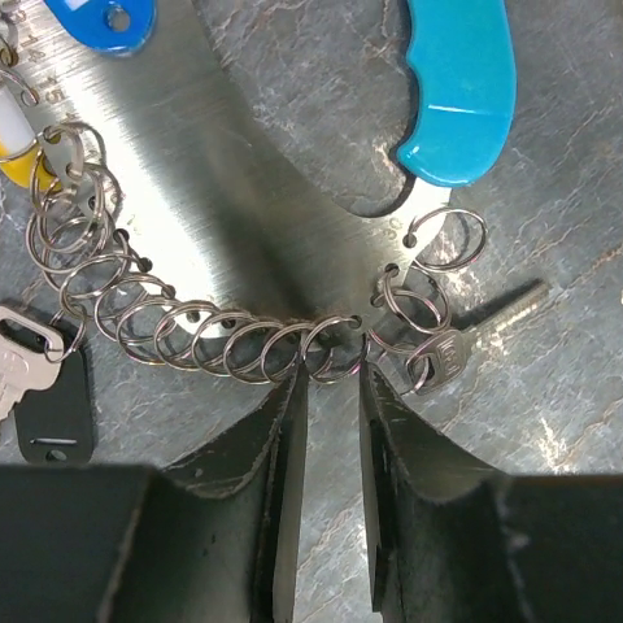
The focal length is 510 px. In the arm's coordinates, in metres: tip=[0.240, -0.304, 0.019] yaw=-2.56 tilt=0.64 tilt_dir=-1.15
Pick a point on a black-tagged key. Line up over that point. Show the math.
Black-tagged key: at (55, 422)
Going straight down, the gripper lands at: (330, 367)
Offset right in the image ≈ -0.083 m
Offset up in the image ≈ -0.013 m
Image right, in the arm's axes = (cos(yaw), sin(yaw)) = (cos(-2.56), sin(-2.56)) = (-0.836, -0.549)
Image up, in the arm's axes = (-sin(yaw), cos(yaw)) = (0.549, -0.836)
Move = offset right × image right + offset up × image up = -0.083 × (-0.836, -0.549) + (-0.013) × (0.549, -0.836) = (0.062, 0.056) m
Goal = tip + move = (0.240, -0.304) + (0.062, 0.056) = (0.302, -0.248) m
Distance to move = √(0.062² + 0.056²) = 0.084 m
Already lined up (within 0.02 m)? 0.084 ≥ 0.02, so no
